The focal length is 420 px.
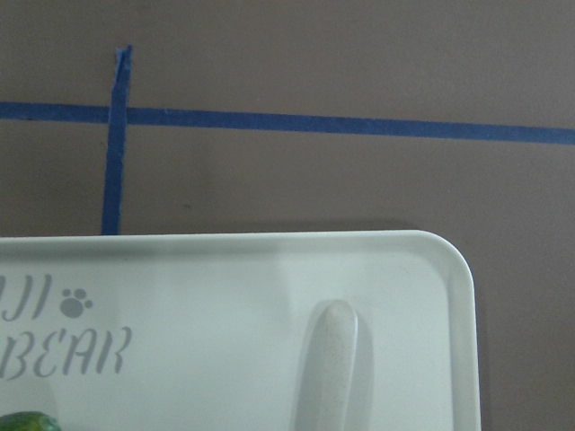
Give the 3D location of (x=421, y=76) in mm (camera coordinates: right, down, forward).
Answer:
(81, -85, 252)

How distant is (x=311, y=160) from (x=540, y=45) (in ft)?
0.54

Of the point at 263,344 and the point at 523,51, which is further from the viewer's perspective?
the point at 523,51

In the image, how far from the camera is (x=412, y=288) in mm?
238

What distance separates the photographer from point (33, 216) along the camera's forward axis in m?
0.22

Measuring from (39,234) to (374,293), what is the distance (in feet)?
0.61

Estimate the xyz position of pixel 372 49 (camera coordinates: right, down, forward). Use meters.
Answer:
(0.051, -0.101, 0.251)

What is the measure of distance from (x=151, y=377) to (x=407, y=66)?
0.23 m

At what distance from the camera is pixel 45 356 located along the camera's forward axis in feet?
0.70

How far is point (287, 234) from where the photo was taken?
0.23m

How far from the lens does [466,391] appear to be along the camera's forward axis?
0.23 meters

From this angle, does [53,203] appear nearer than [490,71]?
Yes

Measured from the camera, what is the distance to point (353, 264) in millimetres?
236

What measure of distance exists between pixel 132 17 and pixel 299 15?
0.10 metres

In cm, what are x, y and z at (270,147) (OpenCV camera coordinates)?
(-1.0, -4.0, 24.0)

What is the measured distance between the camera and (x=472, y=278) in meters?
0.23

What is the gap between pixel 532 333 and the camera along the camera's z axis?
0.24 metres

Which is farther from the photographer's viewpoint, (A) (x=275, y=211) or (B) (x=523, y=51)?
(B) (x=523, y=51)

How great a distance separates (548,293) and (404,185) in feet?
0.35

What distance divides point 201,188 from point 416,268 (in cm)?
13.0

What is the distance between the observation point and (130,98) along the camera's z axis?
23.5 cm
